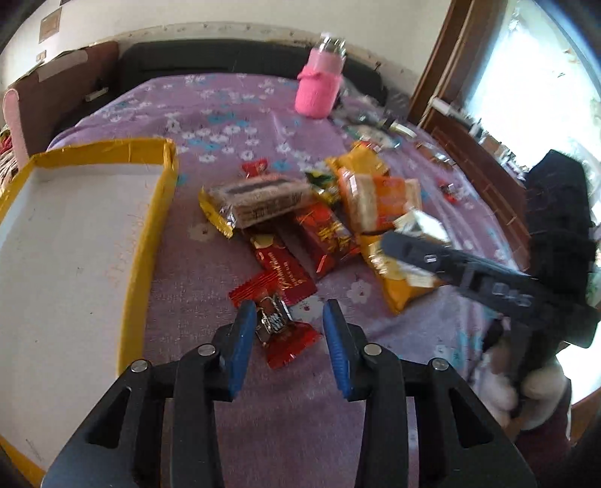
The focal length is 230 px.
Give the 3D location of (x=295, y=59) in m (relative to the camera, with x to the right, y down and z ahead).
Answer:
(0.037, -1.157, 1.095)

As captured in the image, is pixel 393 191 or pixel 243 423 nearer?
pixel 243 423

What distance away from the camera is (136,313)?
0.350 ft

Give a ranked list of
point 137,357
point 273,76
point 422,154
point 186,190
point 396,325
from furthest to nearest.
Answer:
point 273,76
point 422,154
point 186,190
point 396,325
point 137,357

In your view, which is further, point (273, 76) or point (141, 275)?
point (273, 76)

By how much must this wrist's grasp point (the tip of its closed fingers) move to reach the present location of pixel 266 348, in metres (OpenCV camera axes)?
(-0.014, 0.029, 0.005)

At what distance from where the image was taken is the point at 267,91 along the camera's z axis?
1.563 feet

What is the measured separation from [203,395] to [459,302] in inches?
10.54

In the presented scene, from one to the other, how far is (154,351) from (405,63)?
2117 mm

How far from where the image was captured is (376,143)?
37.9 centimetres

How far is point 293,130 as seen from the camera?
0.34m

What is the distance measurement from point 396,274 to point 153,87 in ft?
2.10

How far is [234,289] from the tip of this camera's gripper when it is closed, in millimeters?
52

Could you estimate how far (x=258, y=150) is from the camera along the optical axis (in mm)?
285

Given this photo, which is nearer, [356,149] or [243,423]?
[243,423]

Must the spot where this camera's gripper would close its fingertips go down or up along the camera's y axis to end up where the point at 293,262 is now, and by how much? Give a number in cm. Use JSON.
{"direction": "up", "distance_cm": 2.2}

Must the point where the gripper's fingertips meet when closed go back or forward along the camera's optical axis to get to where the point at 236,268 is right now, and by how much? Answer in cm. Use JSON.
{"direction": "forward", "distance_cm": 4.5}

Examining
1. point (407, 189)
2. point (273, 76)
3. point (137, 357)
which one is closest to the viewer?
point (137, 357)

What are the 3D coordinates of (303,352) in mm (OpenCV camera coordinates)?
(9, 72, 146)

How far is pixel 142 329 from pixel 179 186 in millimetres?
153

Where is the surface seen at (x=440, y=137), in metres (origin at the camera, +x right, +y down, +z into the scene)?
(0.889, -0.638, 1.041)

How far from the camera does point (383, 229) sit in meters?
0.22

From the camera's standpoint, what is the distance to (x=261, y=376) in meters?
0.13

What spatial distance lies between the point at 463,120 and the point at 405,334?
1409 millimetres

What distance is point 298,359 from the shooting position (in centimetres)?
14.2

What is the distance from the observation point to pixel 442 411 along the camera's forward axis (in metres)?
0.04

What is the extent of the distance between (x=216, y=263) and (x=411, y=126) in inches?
28.74
